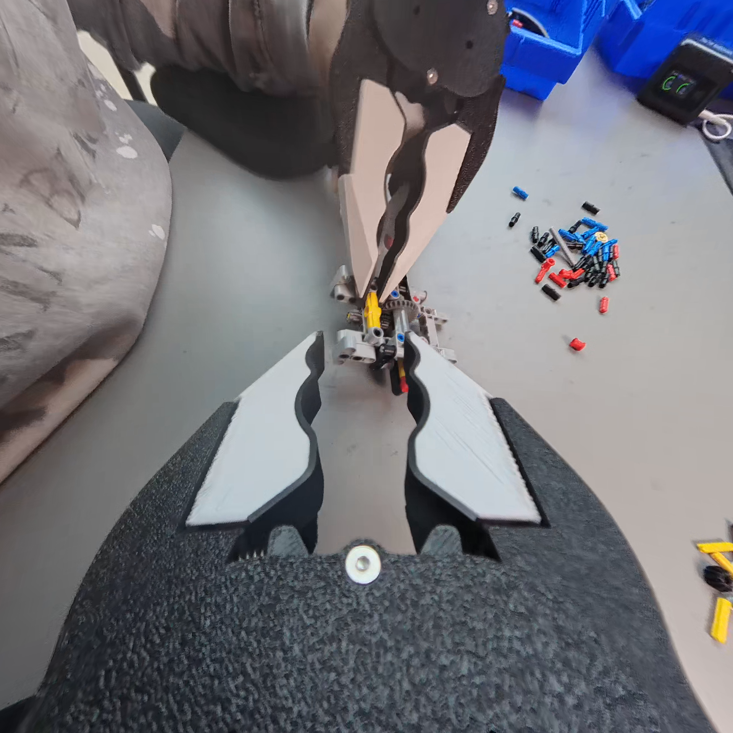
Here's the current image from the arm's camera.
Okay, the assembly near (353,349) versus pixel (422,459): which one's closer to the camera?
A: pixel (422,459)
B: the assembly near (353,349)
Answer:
A
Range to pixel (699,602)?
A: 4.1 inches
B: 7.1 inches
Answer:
B
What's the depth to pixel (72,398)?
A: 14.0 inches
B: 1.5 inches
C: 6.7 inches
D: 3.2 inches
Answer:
C
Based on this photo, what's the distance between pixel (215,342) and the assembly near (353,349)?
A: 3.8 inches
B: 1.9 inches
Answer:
A
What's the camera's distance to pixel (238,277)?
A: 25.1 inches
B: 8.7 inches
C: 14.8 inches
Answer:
B
